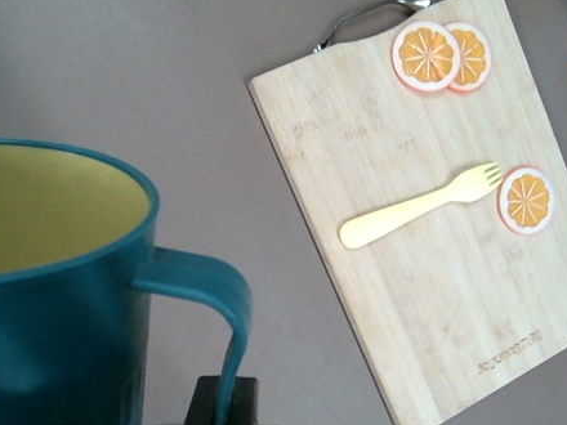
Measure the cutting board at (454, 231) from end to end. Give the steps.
Real size ≈ 32.1 cm
Edges: (373, 36), (515, 377)
Size in the image = sqrt((515 - 373)^2 + (377 - 36)^2) = 369 px
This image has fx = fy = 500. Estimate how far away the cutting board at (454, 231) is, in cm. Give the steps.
Depth = focal length * real size / size in the image = 500 * 32.1 / 369 = 43.5 cm
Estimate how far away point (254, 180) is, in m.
0.40
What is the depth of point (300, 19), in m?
0.41
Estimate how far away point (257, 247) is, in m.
0.41
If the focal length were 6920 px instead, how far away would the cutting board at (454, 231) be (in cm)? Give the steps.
Depth = focal length * real size / size in the image = 6920 * 32.1 / 369 = 602.0 cm
